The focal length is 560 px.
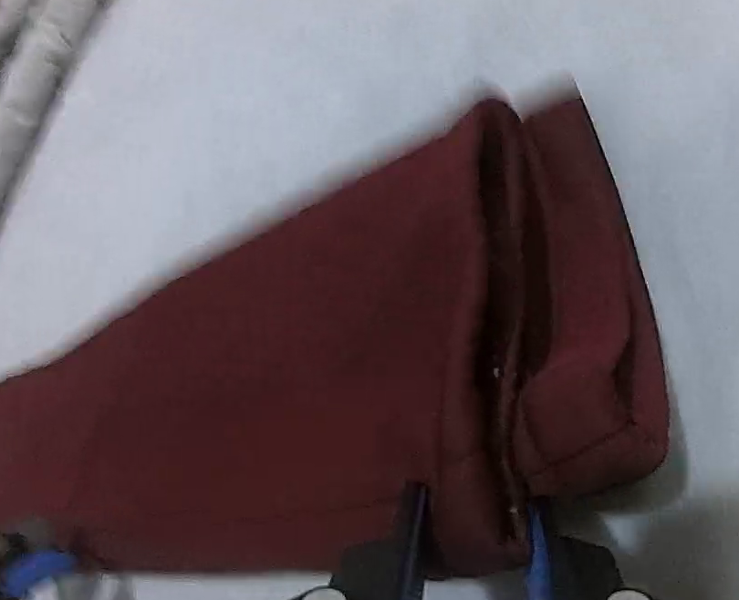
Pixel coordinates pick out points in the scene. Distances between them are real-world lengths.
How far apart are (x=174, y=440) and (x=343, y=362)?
11.1cm

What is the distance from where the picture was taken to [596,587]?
0.08 m

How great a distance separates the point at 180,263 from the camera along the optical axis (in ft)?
1.03

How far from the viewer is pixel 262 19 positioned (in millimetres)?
351

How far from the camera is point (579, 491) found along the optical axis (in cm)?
12.7

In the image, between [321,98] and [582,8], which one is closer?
[582,8]

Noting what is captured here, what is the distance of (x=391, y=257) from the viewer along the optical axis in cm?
18.7

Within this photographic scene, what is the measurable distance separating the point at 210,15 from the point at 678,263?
444mm

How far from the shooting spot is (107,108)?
1.837 feet

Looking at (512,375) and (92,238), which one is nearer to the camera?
(512,375)

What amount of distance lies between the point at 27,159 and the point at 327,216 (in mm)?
893

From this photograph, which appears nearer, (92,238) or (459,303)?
(459,303)

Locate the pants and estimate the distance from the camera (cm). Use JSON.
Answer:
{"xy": [292, 387], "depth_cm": 20.6}

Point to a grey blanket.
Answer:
(18, 40)

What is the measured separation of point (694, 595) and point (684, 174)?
0.12 m

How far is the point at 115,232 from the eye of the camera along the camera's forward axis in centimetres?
40.9

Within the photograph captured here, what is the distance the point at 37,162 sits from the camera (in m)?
0.76

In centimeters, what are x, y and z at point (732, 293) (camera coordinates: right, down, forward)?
(9.1, -0.4, 12.2)

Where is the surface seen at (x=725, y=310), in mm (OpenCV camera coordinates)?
(89, 1, 122)
